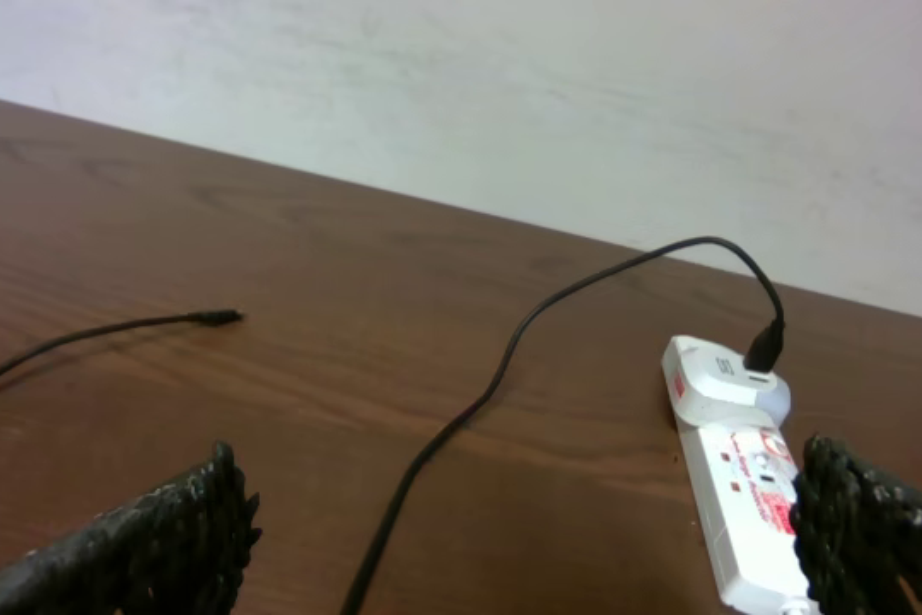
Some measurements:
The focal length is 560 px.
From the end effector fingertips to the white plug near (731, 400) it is 279 millimeters.
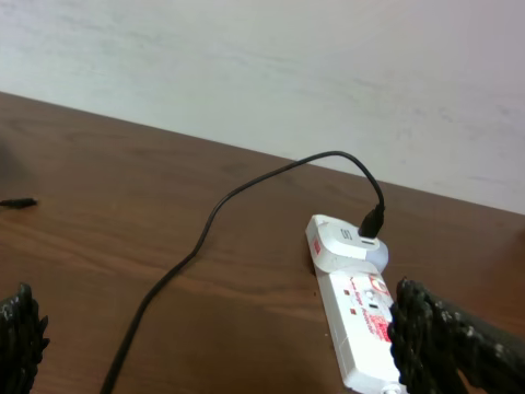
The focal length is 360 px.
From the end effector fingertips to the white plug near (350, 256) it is 279 millimeters.
